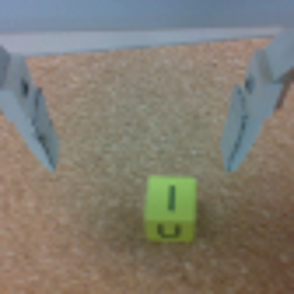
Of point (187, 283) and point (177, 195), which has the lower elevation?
Point (187, 283) is lower.
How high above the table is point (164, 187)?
Its height is 3.5 centimeters.
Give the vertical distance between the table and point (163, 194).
It's 3.5 centimeters up.
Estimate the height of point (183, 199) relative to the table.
Its height is 3.5 centimeters.
